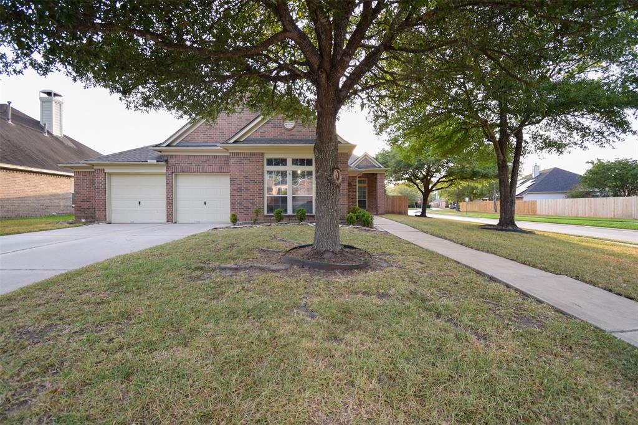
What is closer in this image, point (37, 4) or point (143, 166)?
point (37, 4)

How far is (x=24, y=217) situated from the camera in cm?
1498

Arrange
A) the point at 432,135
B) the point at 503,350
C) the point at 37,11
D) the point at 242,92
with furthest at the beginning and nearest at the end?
the point at 432,135, the point at 242,92, the point at 37,11, the point at 503,350

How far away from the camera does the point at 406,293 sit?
328 cm

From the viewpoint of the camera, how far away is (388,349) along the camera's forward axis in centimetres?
213

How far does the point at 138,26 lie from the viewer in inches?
153

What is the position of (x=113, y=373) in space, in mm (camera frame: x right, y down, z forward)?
(-1450, 1134, 1851)

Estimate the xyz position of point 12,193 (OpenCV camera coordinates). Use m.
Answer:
(-16.80, -1.04, 14.38)

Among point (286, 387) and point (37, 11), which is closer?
point (286, 387)

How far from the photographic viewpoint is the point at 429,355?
206cm

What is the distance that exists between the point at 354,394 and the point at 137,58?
18.9 ft

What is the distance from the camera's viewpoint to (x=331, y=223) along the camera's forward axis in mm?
4684

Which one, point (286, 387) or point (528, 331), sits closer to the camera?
point (286, 387)

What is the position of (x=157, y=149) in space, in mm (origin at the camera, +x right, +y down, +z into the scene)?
(-6997, -2720, 11414)

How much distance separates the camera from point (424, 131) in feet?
33.9

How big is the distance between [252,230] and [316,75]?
17.2 ft

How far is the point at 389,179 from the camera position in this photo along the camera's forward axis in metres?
22.8

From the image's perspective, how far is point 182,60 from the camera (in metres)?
4.64

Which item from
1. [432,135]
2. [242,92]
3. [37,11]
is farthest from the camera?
[432,135]

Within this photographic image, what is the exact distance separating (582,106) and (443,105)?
14.0 ft

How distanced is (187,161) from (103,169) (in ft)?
12.3

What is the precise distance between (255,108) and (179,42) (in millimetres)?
2678

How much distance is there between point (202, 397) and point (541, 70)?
8095mm
